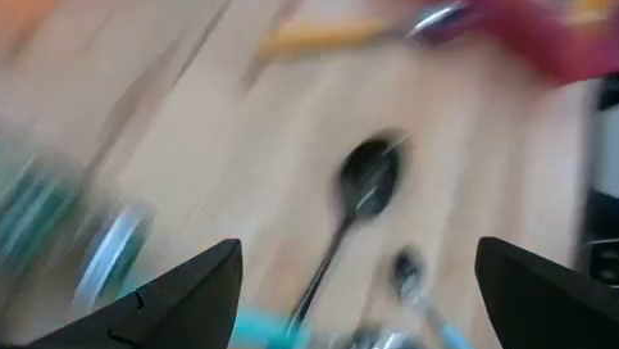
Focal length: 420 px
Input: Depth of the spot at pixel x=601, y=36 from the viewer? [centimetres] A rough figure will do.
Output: 40 centimetres.
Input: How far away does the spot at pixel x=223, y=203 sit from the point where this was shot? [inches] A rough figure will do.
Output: 10 inches.
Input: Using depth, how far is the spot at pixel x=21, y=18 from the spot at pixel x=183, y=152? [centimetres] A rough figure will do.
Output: 12 centimetres.
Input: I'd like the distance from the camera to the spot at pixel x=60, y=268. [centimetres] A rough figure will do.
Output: 19 centimetres.
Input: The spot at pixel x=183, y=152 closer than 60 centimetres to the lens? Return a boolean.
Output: True
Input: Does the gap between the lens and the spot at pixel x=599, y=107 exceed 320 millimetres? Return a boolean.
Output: True
